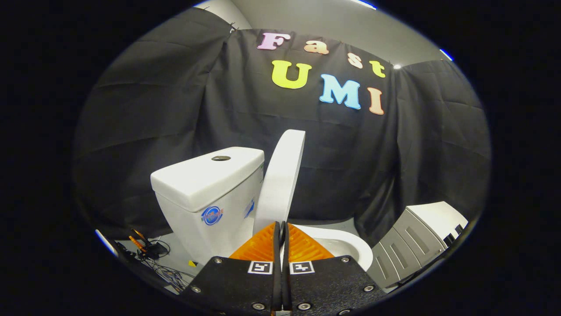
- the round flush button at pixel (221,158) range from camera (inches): 11.9
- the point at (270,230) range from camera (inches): 4.7
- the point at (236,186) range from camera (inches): 10.3
